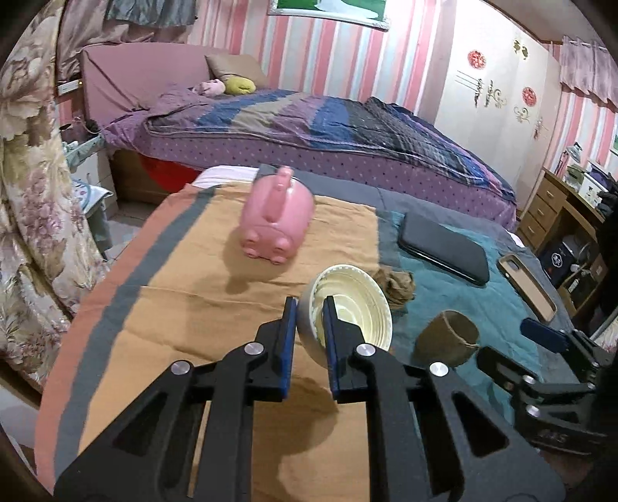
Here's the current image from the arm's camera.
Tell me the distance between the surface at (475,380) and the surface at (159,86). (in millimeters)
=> Looks like 2018 mm.
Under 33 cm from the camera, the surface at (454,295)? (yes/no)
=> Yes
